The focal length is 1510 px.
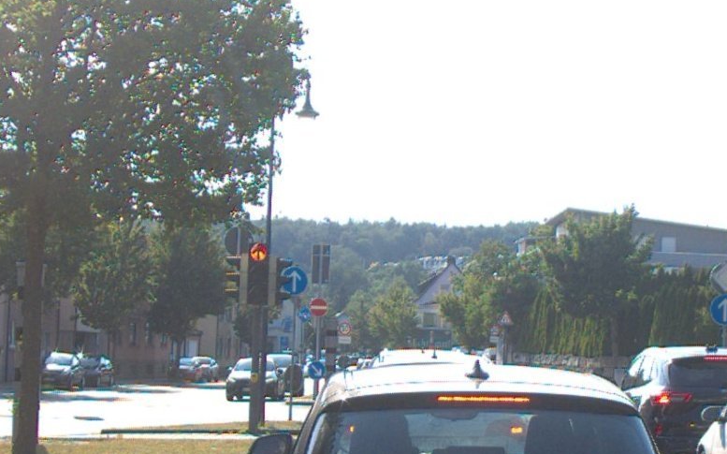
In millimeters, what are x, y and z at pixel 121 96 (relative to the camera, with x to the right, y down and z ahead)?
(-2347, -1197, 14897)

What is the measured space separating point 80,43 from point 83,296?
204 ft

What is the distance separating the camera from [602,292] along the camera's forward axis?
2430 inches

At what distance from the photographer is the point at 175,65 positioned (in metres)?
16.0

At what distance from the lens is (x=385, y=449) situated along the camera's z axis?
6170mm

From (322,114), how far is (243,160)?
1438 cm

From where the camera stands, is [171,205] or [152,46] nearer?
[152,46]

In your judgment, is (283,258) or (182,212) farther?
(283,258)

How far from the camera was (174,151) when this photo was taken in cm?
1613

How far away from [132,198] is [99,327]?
205 feet

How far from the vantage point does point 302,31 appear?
17.3 m

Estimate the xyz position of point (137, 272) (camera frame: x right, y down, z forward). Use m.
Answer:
(-11.48, 2.23, 77.10)

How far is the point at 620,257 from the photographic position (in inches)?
2380

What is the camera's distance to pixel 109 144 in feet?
51.1

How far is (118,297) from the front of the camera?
76868 millimetres

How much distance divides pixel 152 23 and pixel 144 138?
4.30 ft

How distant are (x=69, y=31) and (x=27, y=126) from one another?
1155 millimetres

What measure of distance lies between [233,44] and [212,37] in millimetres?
365

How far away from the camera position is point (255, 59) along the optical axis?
16932mm

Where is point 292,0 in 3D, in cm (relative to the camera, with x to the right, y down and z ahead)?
(-79, -242, 1730)

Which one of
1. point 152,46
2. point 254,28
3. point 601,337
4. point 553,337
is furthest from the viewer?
point 553,337

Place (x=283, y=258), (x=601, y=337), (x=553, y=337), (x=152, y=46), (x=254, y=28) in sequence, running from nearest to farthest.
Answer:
1. (x=152, y=46)
2. (x=254, y=28)
3. (x=283, y=258)
4. (x=601, y=337)
5. (x=553, y=337)
